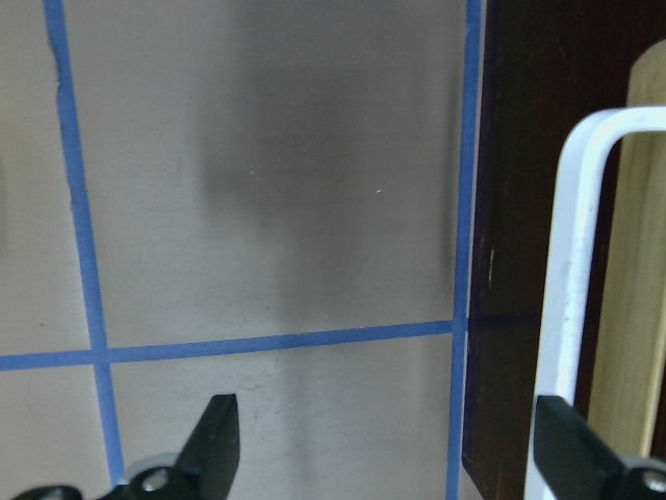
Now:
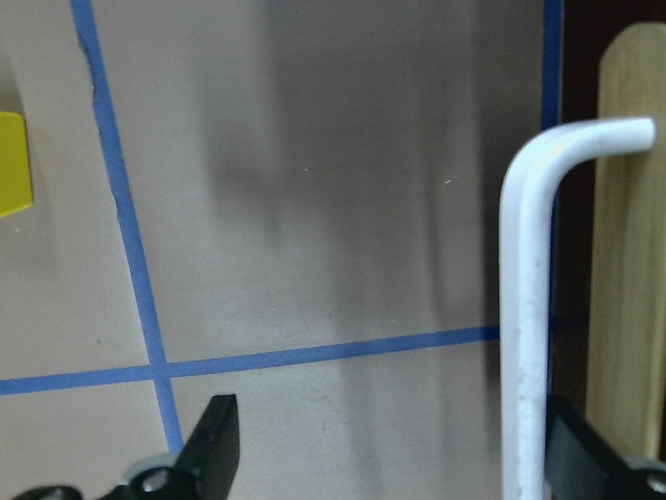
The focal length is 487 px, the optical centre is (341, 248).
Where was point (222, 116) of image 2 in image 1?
[177, 119]
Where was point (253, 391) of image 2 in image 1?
[190, 378]
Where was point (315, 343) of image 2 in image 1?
[253, 334]
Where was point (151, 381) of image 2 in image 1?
[90, 366]
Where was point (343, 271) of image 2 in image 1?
[282, 267]
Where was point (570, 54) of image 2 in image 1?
[484, 90]
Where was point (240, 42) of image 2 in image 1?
[199, 55]
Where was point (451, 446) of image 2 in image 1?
[374, 437]
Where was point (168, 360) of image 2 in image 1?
[109, 346]
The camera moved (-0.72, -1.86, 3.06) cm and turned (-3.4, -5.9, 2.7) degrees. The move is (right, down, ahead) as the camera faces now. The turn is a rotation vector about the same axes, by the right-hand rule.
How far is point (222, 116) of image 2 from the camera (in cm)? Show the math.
Same point in image 1: (177, 119)
Lens distortion: small
Without the rotation = (177, 119) rotated by (3.4, 5.9, -2.7) degrees = (222, 99)
Parallax in y = 99 − 116 = -17 px
Pixels from centre = 99 − 248 = -149 px
Depth = (focal length × move down − pixels from centre × move ahead) ÷ parallax = (487 × (-1.86) − (-149) × 3.06) ÷ (-17) = (-905.82 − (-455.94)) ÷ (-17) = -449.88 ÷ (-17) = 26.5 cm
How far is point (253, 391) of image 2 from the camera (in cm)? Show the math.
Same point in image 1: (190, 378)
Lens distortion: small
Without the rotation = (190, 378) rotated by (3.4, 5.9, -2.7) degrees = (250, 350)
Parallax in y = 350 − 391 = -41 px
Pixels from centre = 350 − 248 = 102 px
Depth = (focal length × move down − pixels from centre × move ahead) ÷ parallax = (487 × (-1.86) − 102 × 3.06) ÷ (-41) = (-905.82 − 312.12) ÷ (-41) = -1217.94 ÷ (-41) = 29.7 cm
